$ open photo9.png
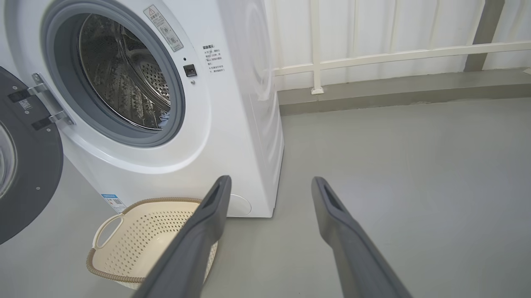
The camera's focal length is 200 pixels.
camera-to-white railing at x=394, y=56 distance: 106.9 cm
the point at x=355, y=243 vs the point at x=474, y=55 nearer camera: The point at x=355, y=243
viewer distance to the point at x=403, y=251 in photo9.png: 50.0 cm
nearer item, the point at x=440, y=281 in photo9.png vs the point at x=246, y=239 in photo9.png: The point at x=440, y=281 in photo9.png
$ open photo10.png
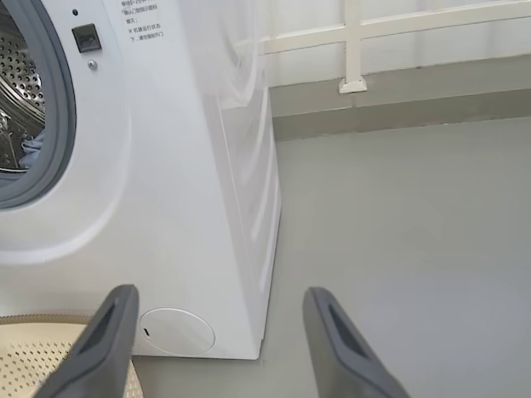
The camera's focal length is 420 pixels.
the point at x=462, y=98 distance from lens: 114.2 cm
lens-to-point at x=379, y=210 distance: 89.8 cm
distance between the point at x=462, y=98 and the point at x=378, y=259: 58.4 cm
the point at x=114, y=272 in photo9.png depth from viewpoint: 53.2 cm
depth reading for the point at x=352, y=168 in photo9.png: 77.0 cm
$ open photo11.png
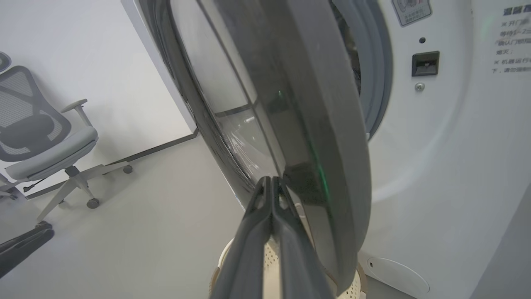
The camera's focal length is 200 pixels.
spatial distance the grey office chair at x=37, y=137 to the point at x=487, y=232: 239.5 cm
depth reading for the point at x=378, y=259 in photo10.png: 76.9 cm
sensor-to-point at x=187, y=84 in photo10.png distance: 37.2 cm
